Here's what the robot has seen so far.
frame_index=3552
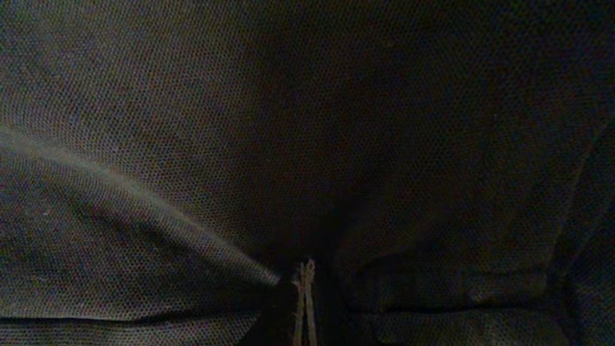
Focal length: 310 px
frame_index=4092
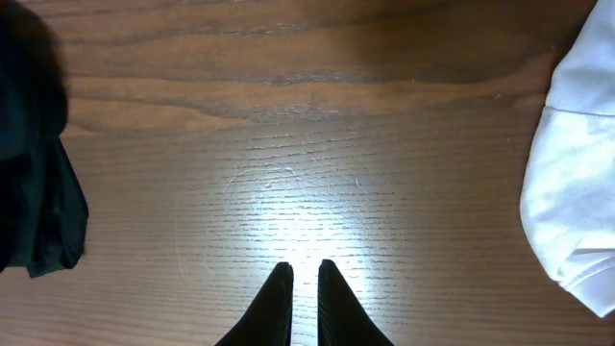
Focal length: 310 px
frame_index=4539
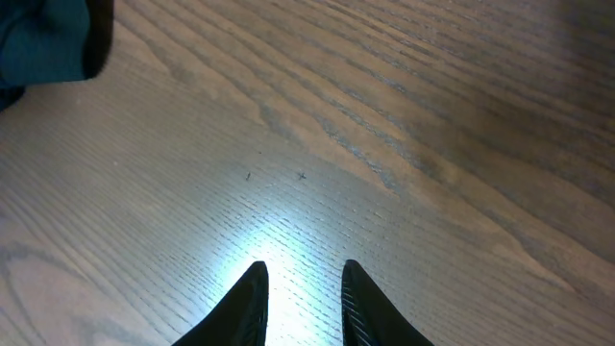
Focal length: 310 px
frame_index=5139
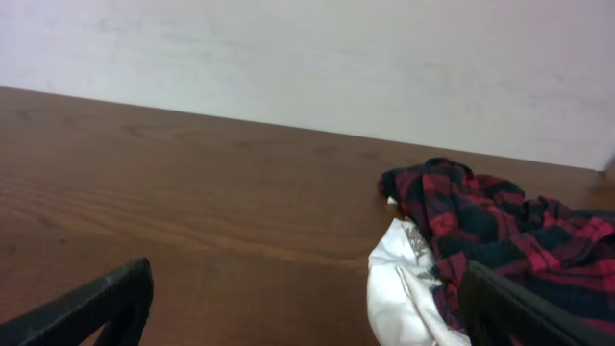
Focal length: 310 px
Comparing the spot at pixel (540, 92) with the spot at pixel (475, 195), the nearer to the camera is the spot at pixel (475, 195).
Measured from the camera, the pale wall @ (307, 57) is 22 inches away.
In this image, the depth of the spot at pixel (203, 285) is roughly 11 inches.
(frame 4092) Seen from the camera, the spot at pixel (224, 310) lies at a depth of 9 inches.
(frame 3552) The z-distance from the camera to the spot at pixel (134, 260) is 4 inches.
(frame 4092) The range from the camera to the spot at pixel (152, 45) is 7 inches.
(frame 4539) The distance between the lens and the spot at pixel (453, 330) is 7 inches.
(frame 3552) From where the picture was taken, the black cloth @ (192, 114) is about 4 inches away.
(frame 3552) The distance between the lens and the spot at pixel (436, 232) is 4 inches.
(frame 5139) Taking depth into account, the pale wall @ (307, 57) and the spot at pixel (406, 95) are 8 inches apart.
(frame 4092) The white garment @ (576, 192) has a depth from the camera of 6 inches.
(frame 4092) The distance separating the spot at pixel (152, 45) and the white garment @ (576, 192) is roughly 9 inches.
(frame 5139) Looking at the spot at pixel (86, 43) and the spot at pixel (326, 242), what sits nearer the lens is the spot at pixel (326, 242).
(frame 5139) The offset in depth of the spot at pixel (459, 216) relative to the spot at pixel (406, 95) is -11 inches.
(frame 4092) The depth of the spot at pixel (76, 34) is 7 inches.
